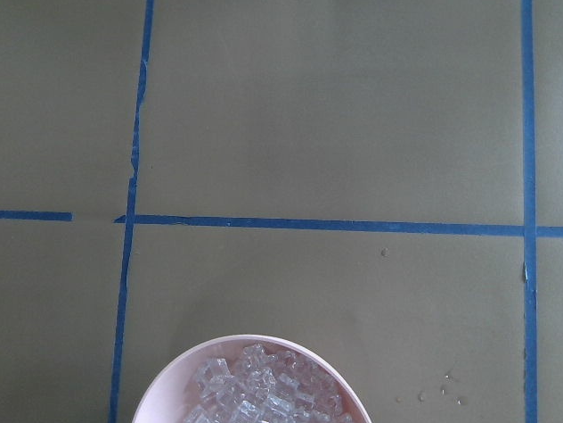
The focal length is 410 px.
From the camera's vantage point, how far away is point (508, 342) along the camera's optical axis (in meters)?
0.374

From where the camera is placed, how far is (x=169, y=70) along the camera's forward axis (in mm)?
466

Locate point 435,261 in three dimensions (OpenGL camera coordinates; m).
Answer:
(0.147, -0.048, -0.393)

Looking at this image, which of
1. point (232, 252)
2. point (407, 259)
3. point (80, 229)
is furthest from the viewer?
point (80, 229)

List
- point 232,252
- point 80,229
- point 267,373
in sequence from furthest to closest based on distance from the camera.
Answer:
1. point 80,229
2. point 232,252
3. point 267,373

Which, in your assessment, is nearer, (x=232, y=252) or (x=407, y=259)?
(x=407, y=259)

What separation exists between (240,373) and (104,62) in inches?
14.93

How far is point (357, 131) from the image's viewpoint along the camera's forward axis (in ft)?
1.377

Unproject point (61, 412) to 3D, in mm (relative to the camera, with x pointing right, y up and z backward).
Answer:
(-240, -219, -448)

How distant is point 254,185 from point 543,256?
28.4 cm

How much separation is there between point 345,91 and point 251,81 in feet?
0.334

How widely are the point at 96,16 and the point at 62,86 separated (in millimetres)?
93

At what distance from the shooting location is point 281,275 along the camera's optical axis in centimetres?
41.9

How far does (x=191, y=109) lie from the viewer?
17.97 inches

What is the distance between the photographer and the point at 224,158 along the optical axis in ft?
1.455

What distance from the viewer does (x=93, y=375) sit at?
0.446 m

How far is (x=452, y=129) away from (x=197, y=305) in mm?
313

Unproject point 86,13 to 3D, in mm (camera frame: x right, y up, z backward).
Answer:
(-234, 238, -495)

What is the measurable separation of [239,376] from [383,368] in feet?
0.448

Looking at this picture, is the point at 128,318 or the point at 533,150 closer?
the point at 533,150

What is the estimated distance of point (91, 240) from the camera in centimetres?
46.3

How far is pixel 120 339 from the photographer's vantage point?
0.444 meters

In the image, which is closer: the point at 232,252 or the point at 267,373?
the point at 267,373
